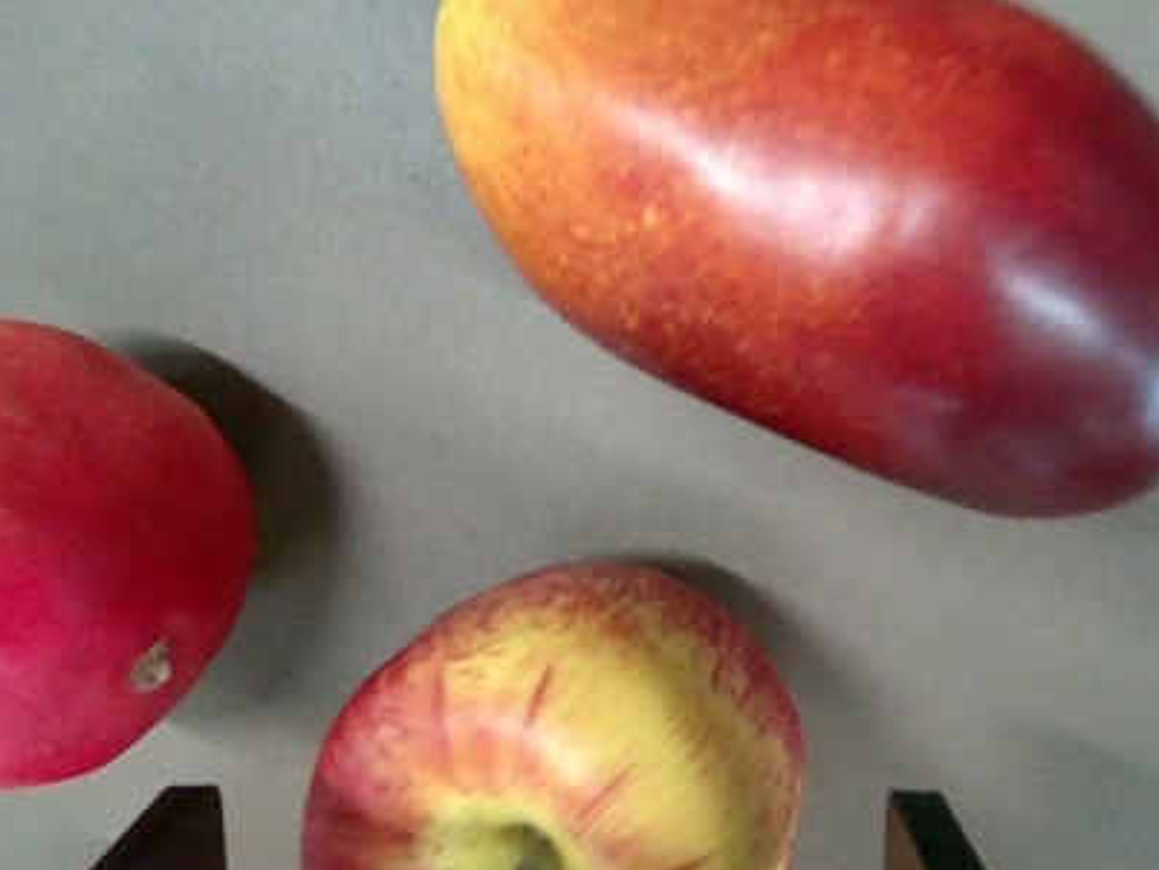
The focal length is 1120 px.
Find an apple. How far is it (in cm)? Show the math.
Position in the image: (547, 833)
Opposite edges: (312, 775), (785, 869)
Apparent size = sqrt((785 - 312)^2 + (869 - 775)^2) = 482 px
Real size: about 6.7 cm
Depth = focal length * real size / apparent size = 1120 * 6.7 / 482 = 15.6 cm
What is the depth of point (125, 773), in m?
0.237
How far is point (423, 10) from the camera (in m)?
0.197
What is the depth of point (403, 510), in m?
0.212
